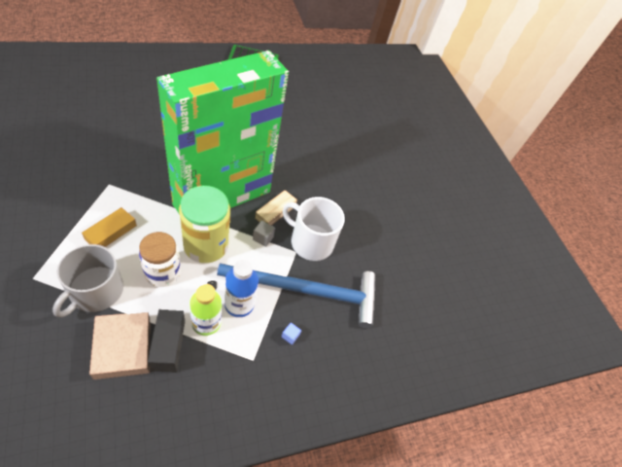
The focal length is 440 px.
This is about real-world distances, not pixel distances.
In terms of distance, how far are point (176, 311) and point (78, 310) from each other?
17.7 centimetres

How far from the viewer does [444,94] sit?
4.349ft

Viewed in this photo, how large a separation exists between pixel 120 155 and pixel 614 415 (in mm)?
1904

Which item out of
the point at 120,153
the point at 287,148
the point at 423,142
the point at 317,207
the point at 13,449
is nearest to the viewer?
the point at 13,449

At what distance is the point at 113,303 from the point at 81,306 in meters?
0.050

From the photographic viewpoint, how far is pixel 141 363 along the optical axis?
711 millimetres

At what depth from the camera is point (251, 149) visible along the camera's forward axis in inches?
33.05

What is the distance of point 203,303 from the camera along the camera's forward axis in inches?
27.56

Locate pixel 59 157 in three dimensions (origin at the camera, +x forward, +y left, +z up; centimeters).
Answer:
(94.8, 53.7, 16.3)

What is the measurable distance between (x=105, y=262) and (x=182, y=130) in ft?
0.950

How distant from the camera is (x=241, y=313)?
0.800 metres

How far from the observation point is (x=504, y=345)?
2.882ft

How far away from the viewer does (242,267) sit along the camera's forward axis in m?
0.720

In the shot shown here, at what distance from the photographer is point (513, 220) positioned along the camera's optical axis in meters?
1.079

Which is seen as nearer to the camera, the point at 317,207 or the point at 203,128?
the point at 203,128

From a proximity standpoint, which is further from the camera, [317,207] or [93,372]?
[317,207]

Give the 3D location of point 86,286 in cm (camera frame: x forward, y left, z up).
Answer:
(79.3, 40.0, -9.5)
